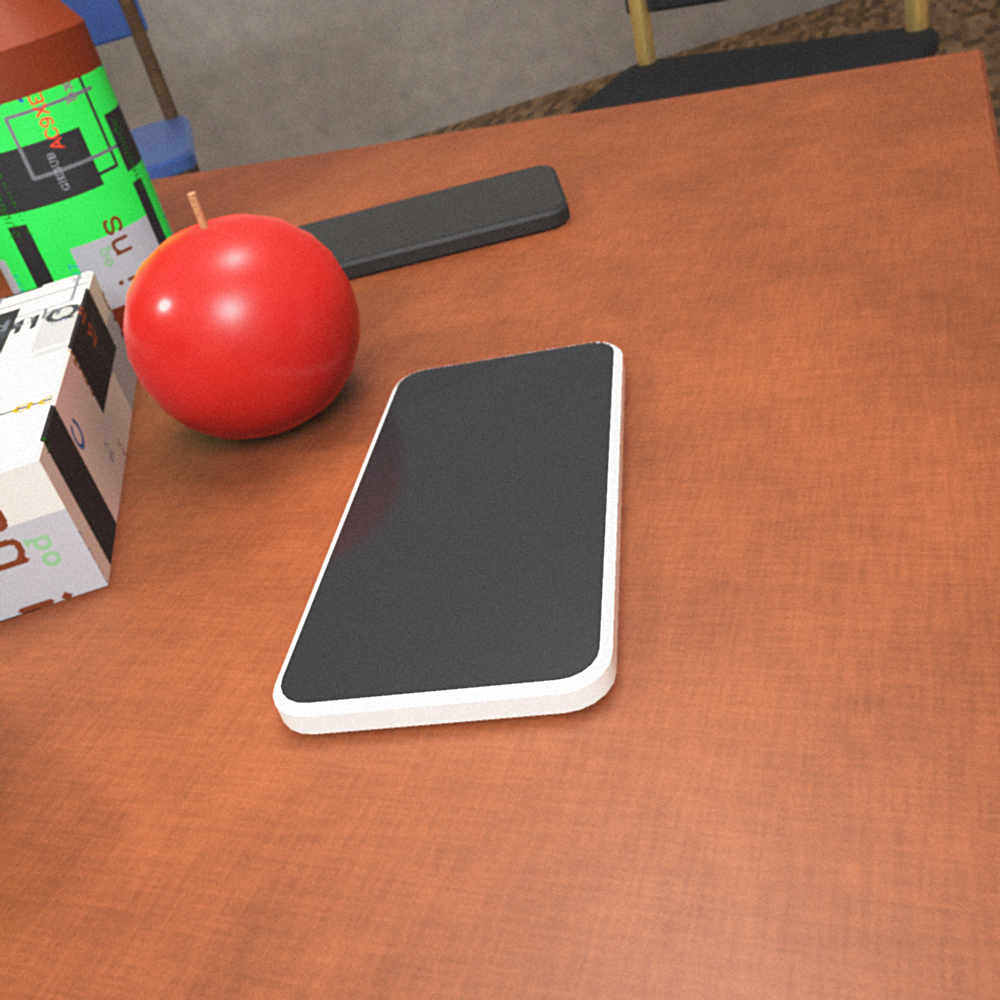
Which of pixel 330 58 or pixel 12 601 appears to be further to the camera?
pixel 330 58

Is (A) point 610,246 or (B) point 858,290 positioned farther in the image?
(A) point 610,246

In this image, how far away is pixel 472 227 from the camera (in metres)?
0.43

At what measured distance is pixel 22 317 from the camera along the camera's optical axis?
35.4 cm

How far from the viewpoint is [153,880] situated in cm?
19.1

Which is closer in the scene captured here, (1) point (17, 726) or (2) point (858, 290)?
(1) point (17, 726)

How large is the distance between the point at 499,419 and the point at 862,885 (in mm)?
161

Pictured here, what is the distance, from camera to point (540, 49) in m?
3.46

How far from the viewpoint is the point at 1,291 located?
0.54 m

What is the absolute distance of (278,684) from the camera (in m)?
0.22

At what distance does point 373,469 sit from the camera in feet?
0.92

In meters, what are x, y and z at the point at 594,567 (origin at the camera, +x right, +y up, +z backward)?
(0.020, -0.014, -0.223)

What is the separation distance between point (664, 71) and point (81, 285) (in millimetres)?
1307

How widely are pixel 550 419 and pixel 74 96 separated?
0.793 ft

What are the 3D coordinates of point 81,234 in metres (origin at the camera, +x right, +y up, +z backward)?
(-0.162, 0.103, -0.408)

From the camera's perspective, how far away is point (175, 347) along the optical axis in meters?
0.29

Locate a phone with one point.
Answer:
(473, 552)

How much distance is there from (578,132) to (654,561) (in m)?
0.36
